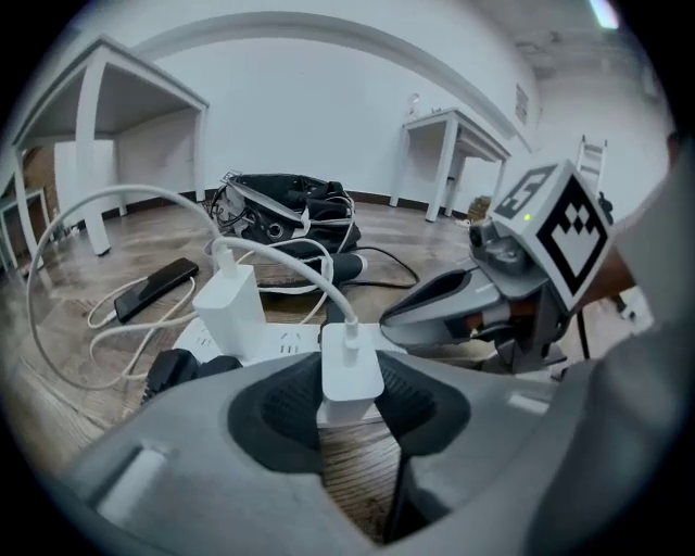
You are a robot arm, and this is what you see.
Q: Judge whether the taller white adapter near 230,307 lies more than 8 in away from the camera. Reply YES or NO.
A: NO.
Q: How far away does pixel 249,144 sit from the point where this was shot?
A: 91.0 cm.
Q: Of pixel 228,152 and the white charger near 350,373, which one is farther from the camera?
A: Pixel 228,152.
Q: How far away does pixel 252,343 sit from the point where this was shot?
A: 11.9 cm.
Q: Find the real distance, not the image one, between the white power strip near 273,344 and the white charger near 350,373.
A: 9.9 cm.
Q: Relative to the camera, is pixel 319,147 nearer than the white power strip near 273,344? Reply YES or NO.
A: NO.
